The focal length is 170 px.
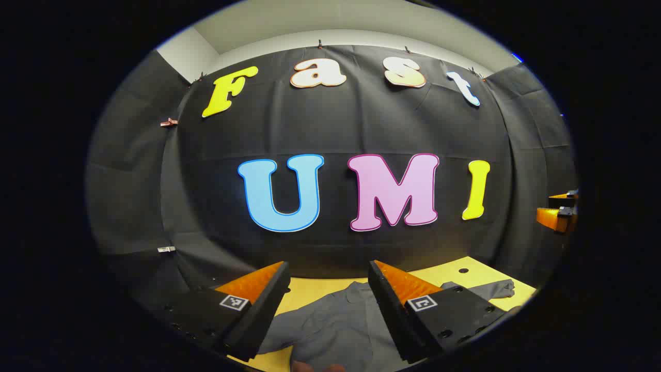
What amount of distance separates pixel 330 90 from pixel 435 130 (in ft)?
1.565

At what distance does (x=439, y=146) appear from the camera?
547 millimetres

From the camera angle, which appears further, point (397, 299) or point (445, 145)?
point (445, 145)

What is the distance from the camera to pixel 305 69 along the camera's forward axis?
0.572 metres

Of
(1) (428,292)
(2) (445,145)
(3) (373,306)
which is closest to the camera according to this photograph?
(1) (428,292)

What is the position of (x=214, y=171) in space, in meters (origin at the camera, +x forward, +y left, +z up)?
(0.575, 0.490, 0.091)

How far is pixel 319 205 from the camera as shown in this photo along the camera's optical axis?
1.935 feet

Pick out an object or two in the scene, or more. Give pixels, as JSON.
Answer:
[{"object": "grey garment", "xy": [330, 325]}]

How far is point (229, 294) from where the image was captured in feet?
0.231

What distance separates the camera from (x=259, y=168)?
0.576 m

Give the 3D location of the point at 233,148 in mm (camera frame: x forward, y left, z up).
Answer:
(572, 394, 195)

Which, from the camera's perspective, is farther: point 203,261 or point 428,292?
point 203,261

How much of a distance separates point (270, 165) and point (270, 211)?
195 mm

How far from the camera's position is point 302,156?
0.577 meters

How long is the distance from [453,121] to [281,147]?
0.749m

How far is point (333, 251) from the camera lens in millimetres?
626

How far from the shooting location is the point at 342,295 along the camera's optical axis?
531 millimetres

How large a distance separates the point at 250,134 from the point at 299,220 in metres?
0.436
